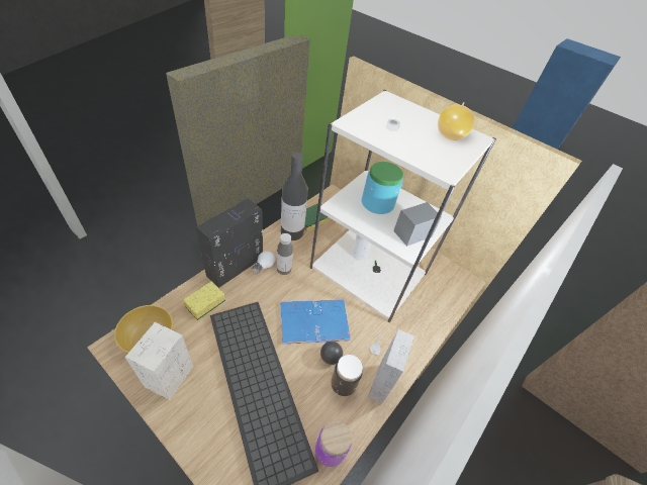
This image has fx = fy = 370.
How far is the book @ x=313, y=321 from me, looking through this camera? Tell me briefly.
About 100.4 cm from the camera.
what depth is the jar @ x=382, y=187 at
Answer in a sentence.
It's about 89.1 cm away.
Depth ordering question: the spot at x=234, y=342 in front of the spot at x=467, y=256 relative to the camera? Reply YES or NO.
YES
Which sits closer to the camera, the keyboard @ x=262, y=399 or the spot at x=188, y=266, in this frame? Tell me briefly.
Closer: the keyboard @ x=262, y=399
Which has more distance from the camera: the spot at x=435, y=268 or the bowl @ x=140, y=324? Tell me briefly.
Farther: the spot at x=435, y=268
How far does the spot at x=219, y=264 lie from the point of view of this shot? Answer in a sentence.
The camera is 99.0 cm from the spot at x=219, y=264.
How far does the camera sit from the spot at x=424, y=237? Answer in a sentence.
That's 90.6 cm.
